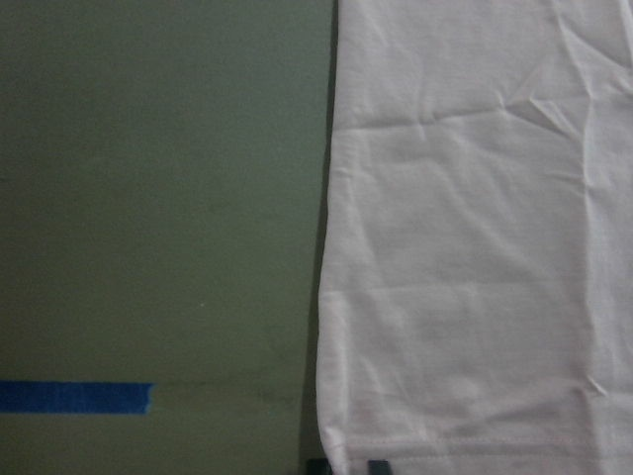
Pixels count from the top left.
What's the camera depth reading for the spot at pixel column 507, row 204?
1: 5.0 cm
2: 17.8 cm
3: 33.6 cm
4: 9.5 cm
-> 2
What is the distance between the camera and the spot at pixel column 293, row 387?
1: 16.1 cm
2: 9.8 cm
3: 26.4 cm
-> 1
Where along the depth axis is the spot at pixel column 96, row 134, counting from the camera?
1: 15.8 cm
2: 48.8 cm
3: 85.6 cm
4: 27.8 cm
-> 1
Tell me the distance from the viewpoint to the spot at pixel column 378, row 223.
1: 17.0 cm
2: 35.3 cm
-> 1
Camera-to-spot at pixel column 19, row 46 range?
1: 15.6 cm
2: 30.0 cm
-> 1
Find the depth of the spot at pixel column 477, row 112.
1: 36.8 cm
2: 17.9 cm
-> 2
